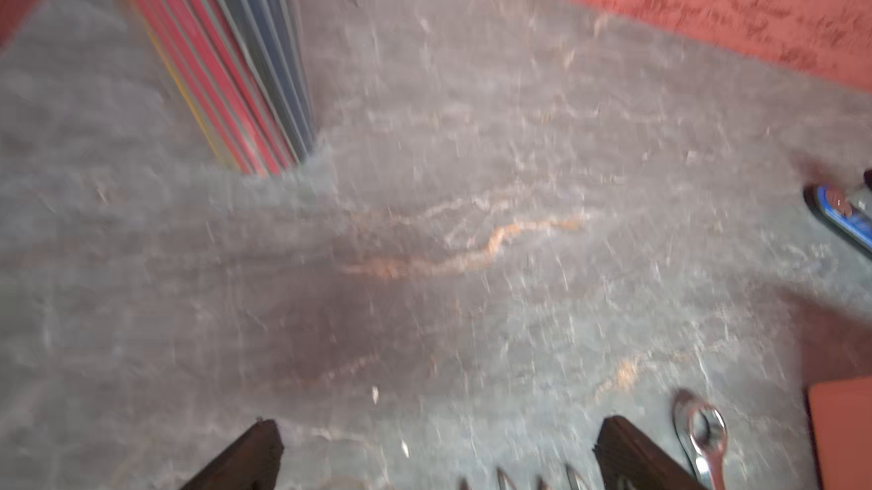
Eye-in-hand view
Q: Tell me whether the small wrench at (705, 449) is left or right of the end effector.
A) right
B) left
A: A
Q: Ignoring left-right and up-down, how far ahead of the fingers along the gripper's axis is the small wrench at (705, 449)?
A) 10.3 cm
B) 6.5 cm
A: B
